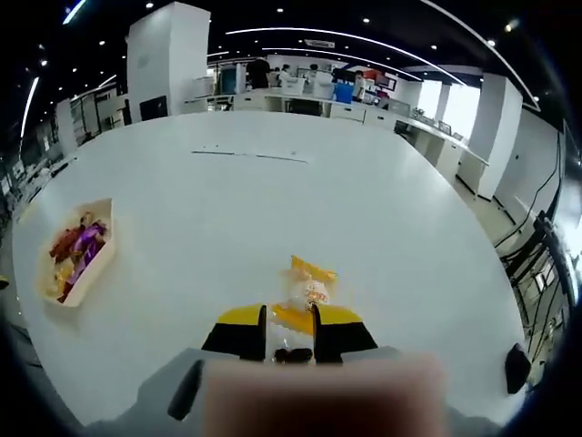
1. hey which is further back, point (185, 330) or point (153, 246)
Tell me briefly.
That's point (153, 246).
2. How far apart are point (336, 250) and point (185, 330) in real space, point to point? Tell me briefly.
Approximately 17.8 cm.
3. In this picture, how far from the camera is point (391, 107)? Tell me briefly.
Estimated at 259.9 cm.
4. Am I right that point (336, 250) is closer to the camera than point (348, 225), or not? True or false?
true
